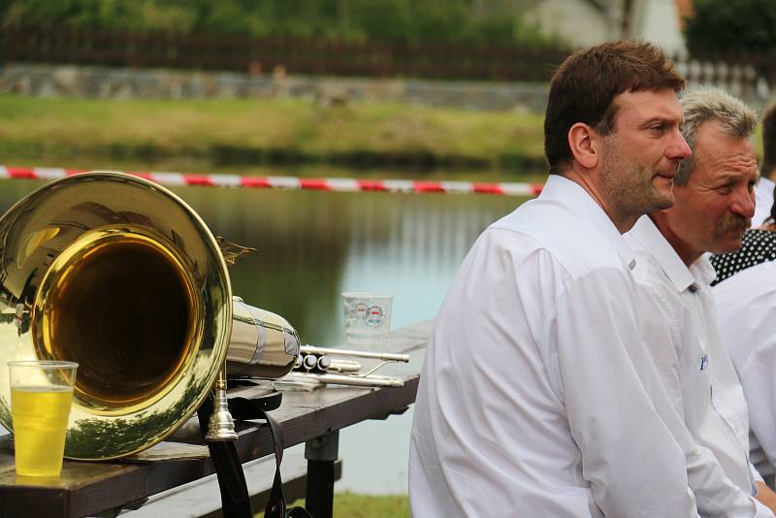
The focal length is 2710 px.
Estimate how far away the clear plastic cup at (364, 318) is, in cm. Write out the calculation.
Edge pixels: (367, 292), (367, 351)
Real span ≈ 14.6 cm
Span in pixels = 351 − 292 = 59 px
Depth = focal length × real span ÷ span in pixels = 2710 × 14.6 ÷ 59 = 670.6 cm
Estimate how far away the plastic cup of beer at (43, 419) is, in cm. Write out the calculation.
Edge pixels: (43, 360), (43, 477)
Real span ≈ 17.3 cm
Span in pixels = 477 − 360 = 117 px
Depth = focal length × real span ÷ span in pixels = 2710 × 17.3 ÷ 117 = 400.7 cm
